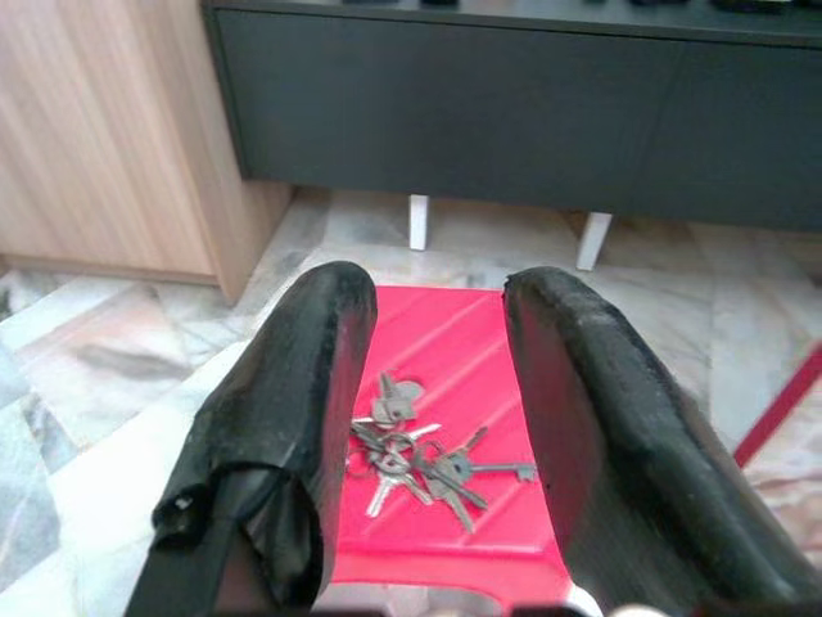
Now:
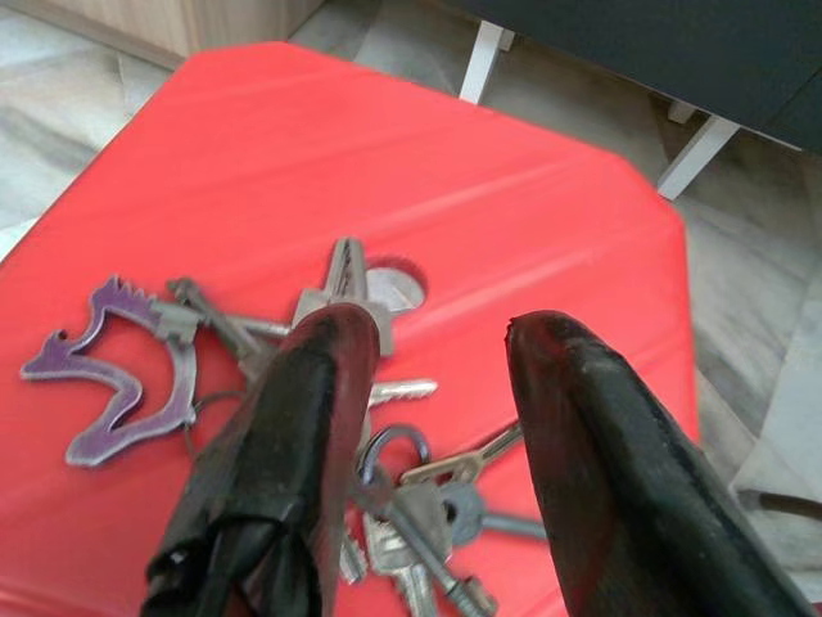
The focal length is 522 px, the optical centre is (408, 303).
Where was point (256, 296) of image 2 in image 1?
[353, 408]
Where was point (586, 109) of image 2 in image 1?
[507, 222]
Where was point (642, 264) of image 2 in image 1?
hidden
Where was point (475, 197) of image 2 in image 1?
[435, 335]
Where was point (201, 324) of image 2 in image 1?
hidden
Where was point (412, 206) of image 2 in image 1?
[407, 349]
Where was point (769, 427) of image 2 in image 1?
[714, 419]
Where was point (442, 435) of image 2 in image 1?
[448, 442]
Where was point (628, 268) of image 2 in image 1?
hidden
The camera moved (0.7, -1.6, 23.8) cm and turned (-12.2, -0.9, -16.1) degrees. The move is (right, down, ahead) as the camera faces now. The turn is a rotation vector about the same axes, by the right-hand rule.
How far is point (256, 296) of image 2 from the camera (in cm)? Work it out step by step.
In image 1: (353, 408)
Lens distortion: small
Without the rotation = (353, 408) rotated by (12.2, 0.9, 16.1) degrees = (351, 279)
Disparity in x = 351 - 256 = 95 px
Pixels from centre = 351 - 408 = -57 px
Depth = (focal length * move right - pixels from centre * move ahead) / disparity = (522 * 0.7 - (-57) * 23.8) / 95 = (365.4 - (-1356.6)) / 95 = 1722 / 95 = 18.1 cm
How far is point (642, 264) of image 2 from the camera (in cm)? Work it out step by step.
In image 1: hidden, so can't triangulate
Depth by eye ~ 22.5 cm
